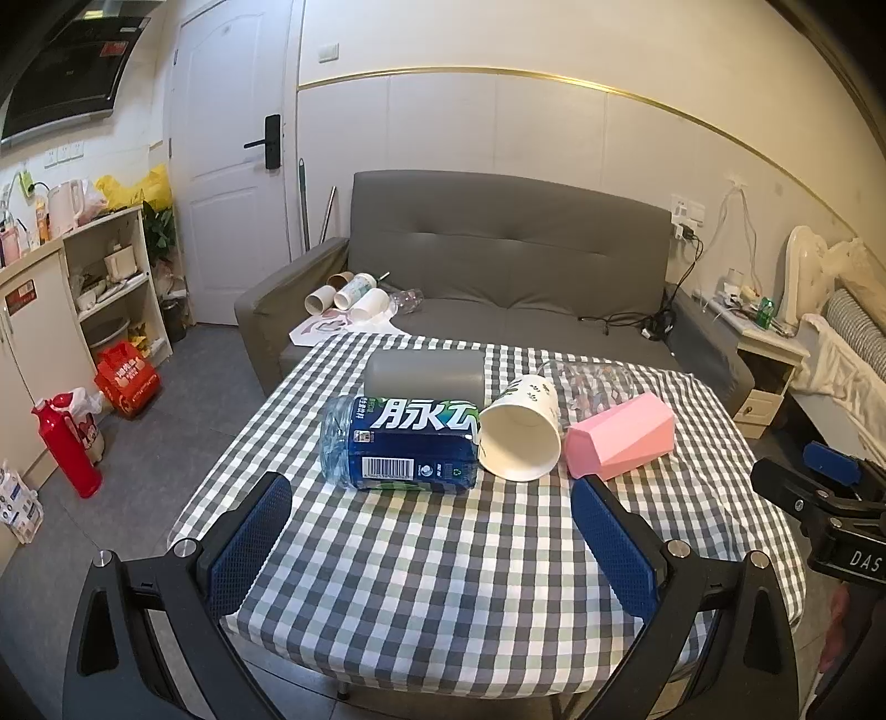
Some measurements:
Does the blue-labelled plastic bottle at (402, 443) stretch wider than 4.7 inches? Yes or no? No
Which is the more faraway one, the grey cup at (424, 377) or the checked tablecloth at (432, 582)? The grey cup
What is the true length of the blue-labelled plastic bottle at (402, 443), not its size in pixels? Roughly 4.2 inches
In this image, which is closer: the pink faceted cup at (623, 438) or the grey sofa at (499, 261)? The pink faceted cup
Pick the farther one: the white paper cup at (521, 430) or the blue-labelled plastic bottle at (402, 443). The white paper cup
